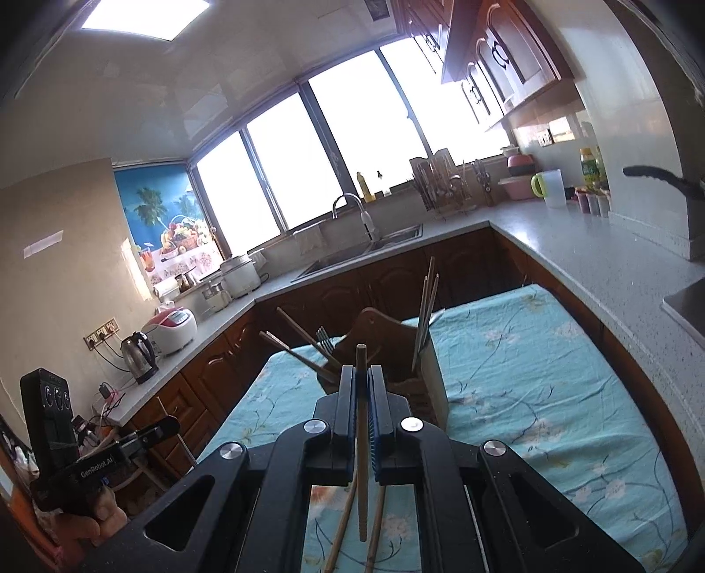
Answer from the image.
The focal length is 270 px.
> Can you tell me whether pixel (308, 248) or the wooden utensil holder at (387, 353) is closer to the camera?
wooden utensil holder at (387, 353)
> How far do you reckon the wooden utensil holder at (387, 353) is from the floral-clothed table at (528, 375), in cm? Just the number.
23.0
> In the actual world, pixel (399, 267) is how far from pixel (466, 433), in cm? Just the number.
109.6
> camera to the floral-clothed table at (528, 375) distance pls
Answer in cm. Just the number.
35.1
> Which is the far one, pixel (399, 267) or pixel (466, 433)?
pixel (399, 267)
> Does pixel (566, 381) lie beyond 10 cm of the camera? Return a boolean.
true
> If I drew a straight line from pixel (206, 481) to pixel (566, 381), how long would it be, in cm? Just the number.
43.0
